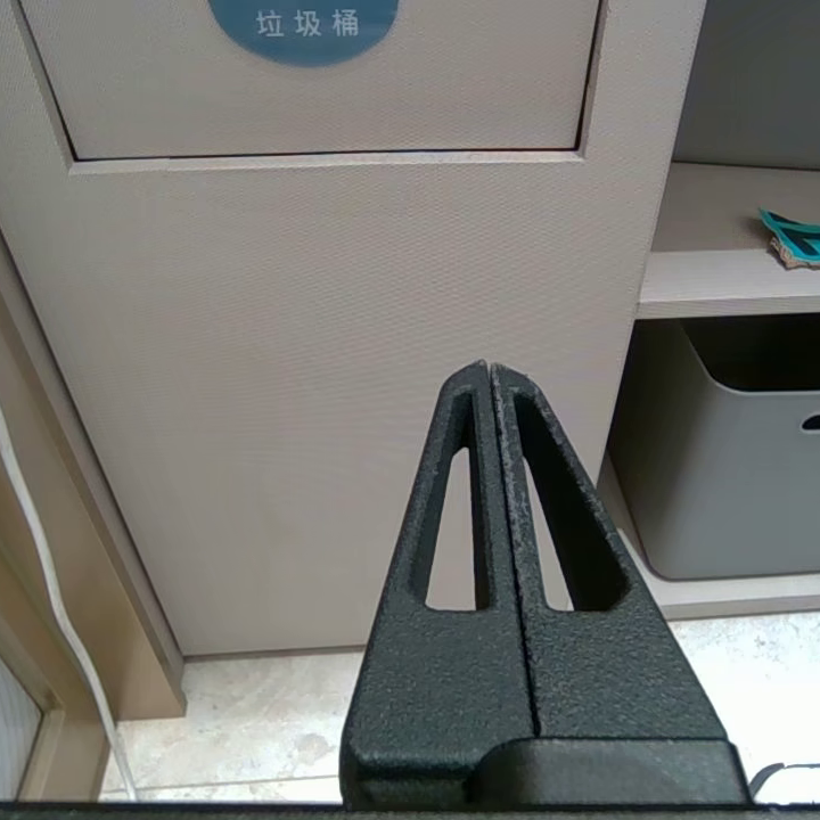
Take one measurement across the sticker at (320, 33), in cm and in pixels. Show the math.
Real size ≈ 8.4 cm
Endpoints: (227, 33), (386, 33)
Apparent size = 386 - 227 = 159 px
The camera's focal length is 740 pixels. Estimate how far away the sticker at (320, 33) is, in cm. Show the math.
Distance from the camera = focal length · real size / apparent size = 740 · 8.4 / 159 = 39.1 cm
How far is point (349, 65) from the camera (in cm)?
40.5
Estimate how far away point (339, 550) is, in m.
0.69
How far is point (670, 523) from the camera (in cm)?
78.2
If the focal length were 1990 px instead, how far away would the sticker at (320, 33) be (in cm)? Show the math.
Distance from the camera = focal length · real size / apparent size = 1990 · 8.4 / 159 = 105.1 cm
